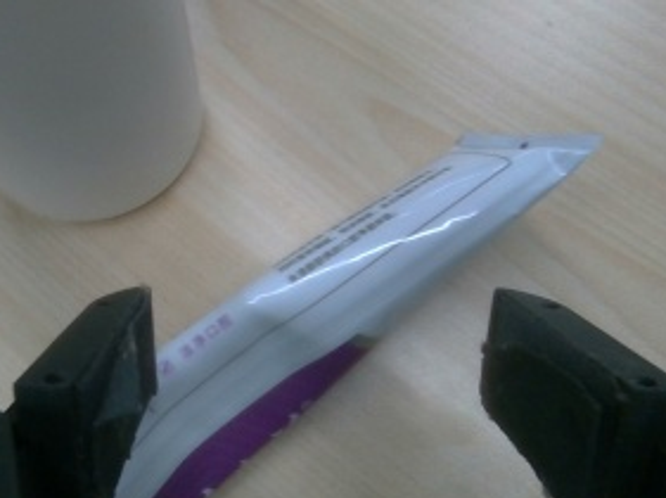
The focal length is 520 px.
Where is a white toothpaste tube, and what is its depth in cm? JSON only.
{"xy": [245, 368], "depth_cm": 13.3}
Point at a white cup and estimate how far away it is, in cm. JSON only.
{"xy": [50, 86], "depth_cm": 10.0}
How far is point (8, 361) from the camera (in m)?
0.147
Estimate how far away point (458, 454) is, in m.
0.135
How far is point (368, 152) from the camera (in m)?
0.160
